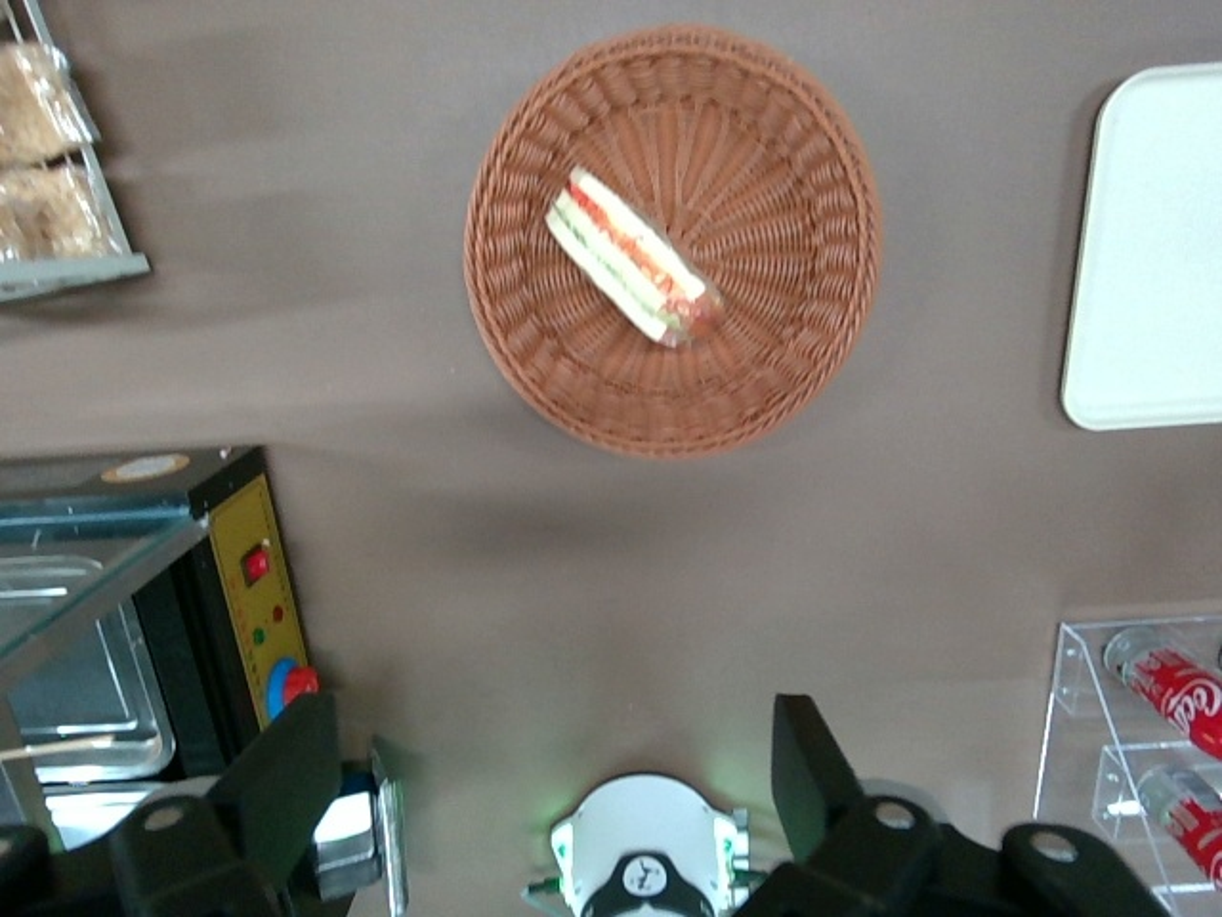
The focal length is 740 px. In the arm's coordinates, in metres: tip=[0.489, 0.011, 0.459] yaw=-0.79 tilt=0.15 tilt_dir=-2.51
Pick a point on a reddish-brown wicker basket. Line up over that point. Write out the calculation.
Reddish-brown wicker basket: pixel (575, 383)
Where the gripper would land: (609, 362)
Offset right in the picture ≈ -0.026 m
Offset up in the picture ≈ -0.014 m
Picture right, in the arm's axes = (cos(yaw), sin(yaw)) = (cos(-0.79), sin(-0.79)) = (0.704, -0.710)
Picture up, in the arm's axes = (-sin(yaw), cos(yaw)) = (0.710, 0.704)
Move = offset right · picture right + offset up · picture up = -0.026 · (0.704, -0.710) + (-0.014) · (0.710, 0.704) = (-0.028, 0.009) m
New position = tip + move = (0.489, 0.011) + (-0.028, 0.009) = (0.461, 0.020) m
Distance to move = √((-0.028)² + 0.009²) = 0.029 m
Lined up already (within 0.02 m)? 0.029 ≥ 0.02, so no
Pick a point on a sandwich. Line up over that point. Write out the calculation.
Sandwich: pixel (631, 258)
Where the gripper would land: (609, 362)
Offset right in the picture ≈ 0.017 m
Offset up in the picture ≈ 0.083 m
Picture right, in the arm's axes = (cos(yaw), sin(yaw)) = (cos(-0.79), sin(-0.79)) = (0.704, -0.710)
Picture up, in the arm's axes = (-sin(yaw), cos(yaw)) = (0.710, 0.704)
Move = offset right · picture right + offset up · picture up = 0.017 · (0.704, -0.710) + 0.083 · (0.710, 0.704) = (0.071, 0.046) m
New position = tip + move = (0.489, 0.011) + (0.071, 0.046) = (0.560, 0.057) m
Distance to move = √(0.071² + 0.046²) = 0.085 m
Lined up already (within 0.02 m)? 0.085 ≥ 0.02, so no
